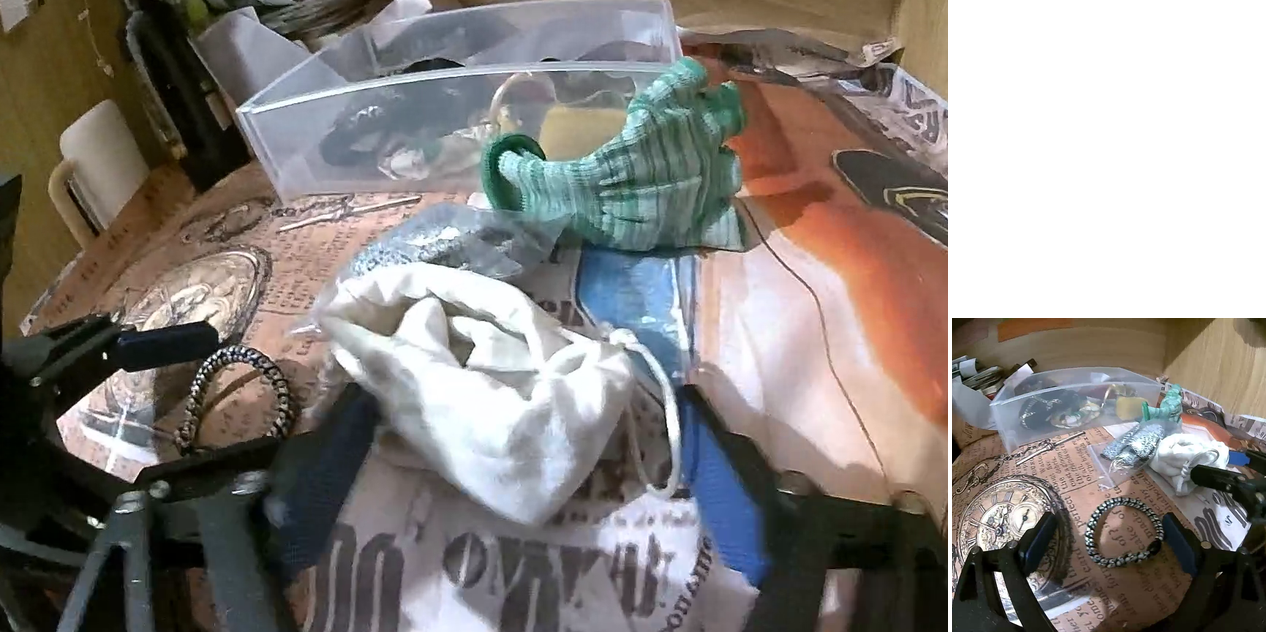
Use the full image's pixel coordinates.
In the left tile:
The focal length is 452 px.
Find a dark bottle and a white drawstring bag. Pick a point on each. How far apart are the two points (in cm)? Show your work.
Dark bottle: at (166, 64), depth ≈ 29.0 cm
White drawstring bag: at (488, 378), depth ≈ 10.6 cm
Offset across the image ≈ 39.1 cm
Depth offset = 29.0 - 10.6 = 18.4 cm
Total distance = √(offset across the image² + depth offset²) = √(39.1² + 18.4²) = 43.2 cm
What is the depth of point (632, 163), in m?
0.15
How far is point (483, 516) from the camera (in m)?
0.11
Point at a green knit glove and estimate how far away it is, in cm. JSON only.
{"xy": [634, 173], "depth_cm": 15.0}
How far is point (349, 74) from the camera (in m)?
0.32
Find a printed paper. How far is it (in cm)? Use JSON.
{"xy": [861, 268], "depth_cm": 13.7}
